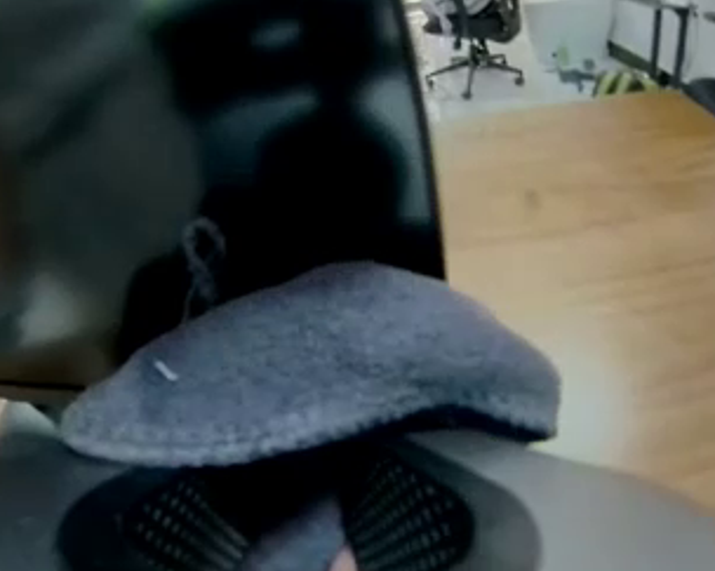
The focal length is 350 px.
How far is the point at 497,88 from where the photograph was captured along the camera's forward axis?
1.943m

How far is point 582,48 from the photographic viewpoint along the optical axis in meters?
1.894

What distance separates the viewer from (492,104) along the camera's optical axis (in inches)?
71.84

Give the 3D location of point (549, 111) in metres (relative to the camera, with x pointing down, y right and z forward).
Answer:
(-0.213, 0.251, 0.398)

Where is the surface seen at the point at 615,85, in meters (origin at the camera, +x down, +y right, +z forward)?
(-0.748, 1.055, 1.140)

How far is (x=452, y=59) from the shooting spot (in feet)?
7.446

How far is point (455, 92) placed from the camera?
2.006 m

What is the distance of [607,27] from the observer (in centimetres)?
177.2

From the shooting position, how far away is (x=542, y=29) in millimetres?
1845

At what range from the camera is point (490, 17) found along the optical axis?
164.2 centimetres
